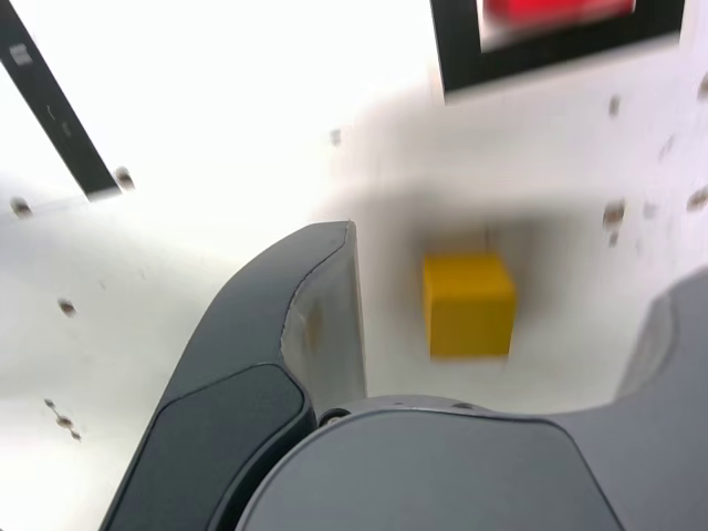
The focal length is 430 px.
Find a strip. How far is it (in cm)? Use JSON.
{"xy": [50, 112], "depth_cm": 20.4}
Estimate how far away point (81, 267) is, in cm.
25.0
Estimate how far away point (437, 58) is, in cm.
18.5
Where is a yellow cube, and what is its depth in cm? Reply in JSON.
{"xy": [468, 305], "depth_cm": 20.5}
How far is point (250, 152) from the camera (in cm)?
21.0
